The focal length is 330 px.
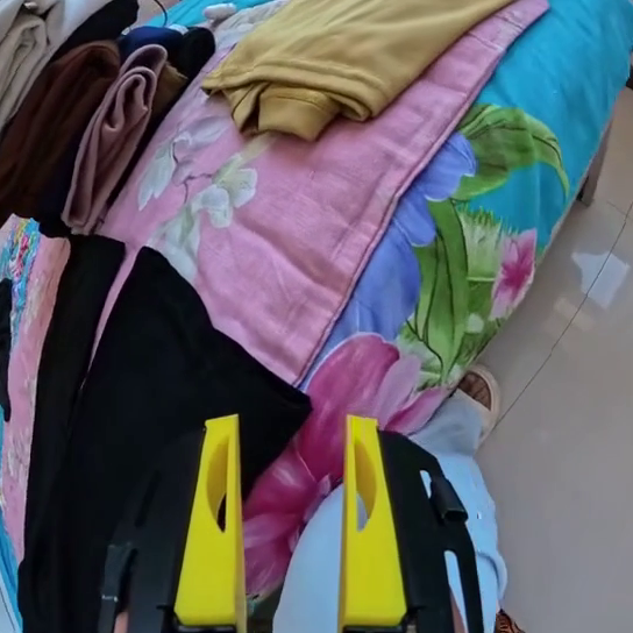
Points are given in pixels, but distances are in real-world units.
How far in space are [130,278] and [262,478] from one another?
216 mm

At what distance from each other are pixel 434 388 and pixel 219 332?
158mm

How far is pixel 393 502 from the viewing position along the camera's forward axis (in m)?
0.073

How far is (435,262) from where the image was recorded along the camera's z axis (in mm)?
191

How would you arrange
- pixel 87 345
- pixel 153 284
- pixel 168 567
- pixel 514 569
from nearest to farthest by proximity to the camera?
pixel 168 567, pixel 153 284, pixel 87 345, pixel 514 569

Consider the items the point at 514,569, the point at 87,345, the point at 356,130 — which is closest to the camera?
the point at 356,130

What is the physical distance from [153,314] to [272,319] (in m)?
0.121

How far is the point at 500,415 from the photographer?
60.2 cm

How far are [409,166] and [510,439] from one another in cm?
61.6

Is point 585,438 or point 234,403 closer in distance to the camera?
point 234,403

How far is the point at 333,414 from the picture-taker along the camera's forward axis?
0.199 meters

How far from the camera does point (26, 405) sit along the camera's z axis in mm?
540

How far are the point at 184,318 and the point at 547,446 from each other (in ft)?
2.248

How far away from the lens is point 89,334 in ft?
1.135

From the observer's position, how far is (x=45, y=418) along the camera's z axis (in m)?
0.388

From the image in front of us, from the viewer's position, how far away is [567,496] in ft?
1.576

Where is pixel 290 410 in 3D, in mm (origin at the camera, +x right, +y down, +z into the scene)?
(-16, 57, 196)

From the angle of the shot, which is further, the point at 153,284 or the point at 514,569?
the point at 514,569

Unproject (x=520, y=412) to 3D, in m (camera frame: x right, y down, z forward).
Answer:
(0.425, 0.168, 0.585)

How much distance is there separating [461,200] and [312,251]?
0.306ft

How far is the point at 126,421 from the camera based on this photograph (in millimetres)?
254

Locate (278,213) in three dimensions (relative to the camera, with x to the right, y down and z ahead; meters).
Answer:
(-0.024, -0.069, 0.218)

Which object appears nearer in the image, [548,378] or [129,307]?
[129,307]
